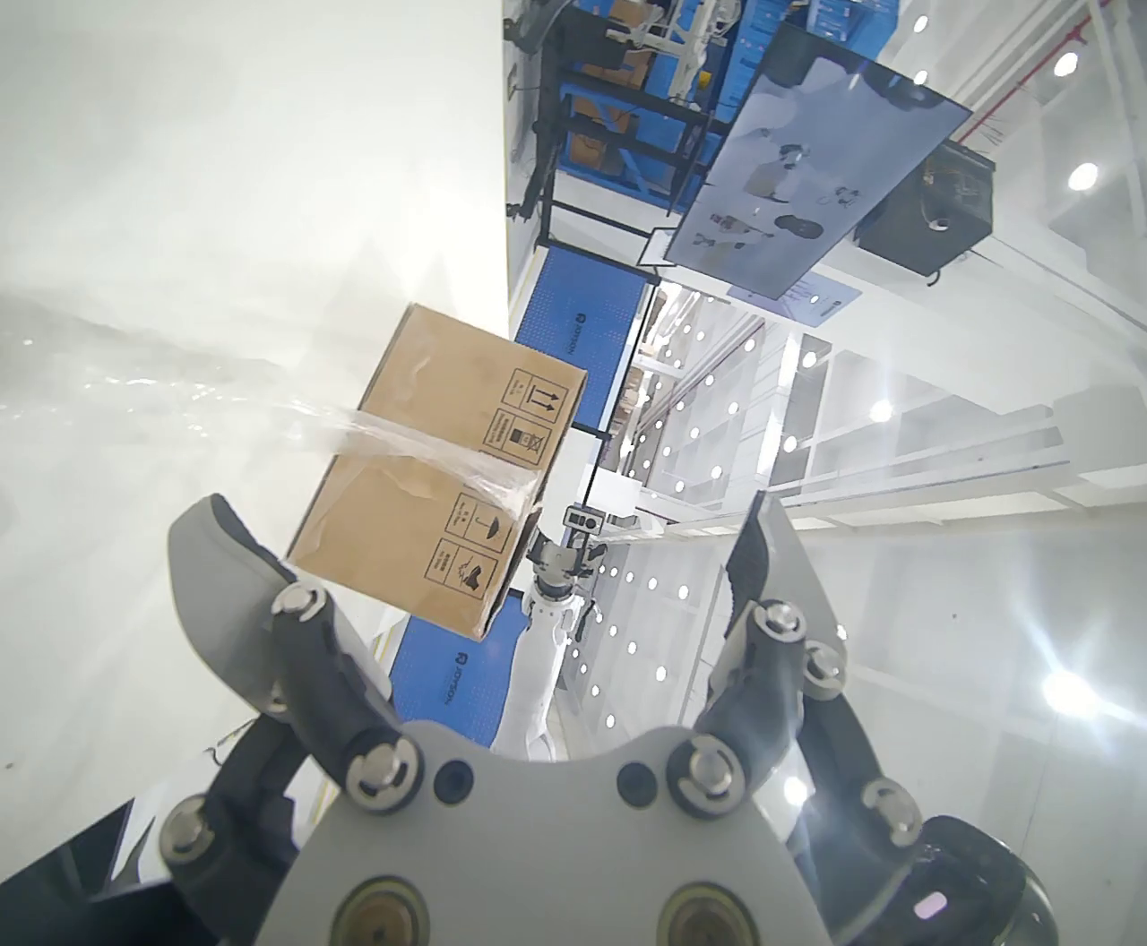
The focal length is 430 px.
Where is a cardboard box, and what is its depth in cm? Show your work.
Location: (400, 530)
Endpoints: (386, 601), (494, 336)
Span in pixels = sqrt((494 - 386)**2 + (601 - 336)**2) = 286 px
Physical span ~ 22.8 cm
Distance = focal length * physical span / span in pixels = 430 * 22.8 / 286 = 34.3 cm
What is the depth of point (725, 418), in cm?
600.3
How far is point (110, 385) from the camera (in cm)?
14.3
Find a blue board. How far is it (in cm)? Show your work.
Location: (583, 304)
Endpoints: (523, 319), (625, 353)
Span in pixels = sqrt((625 - 523)**2 + (353 - 319)**2) = 108 px
Physical span ~ 93.2 cm
Distance = focal length * physical span / span in pixels = 430 * 93.2 / 108 = 371.1 cm
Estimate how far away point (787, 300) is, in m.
3.436
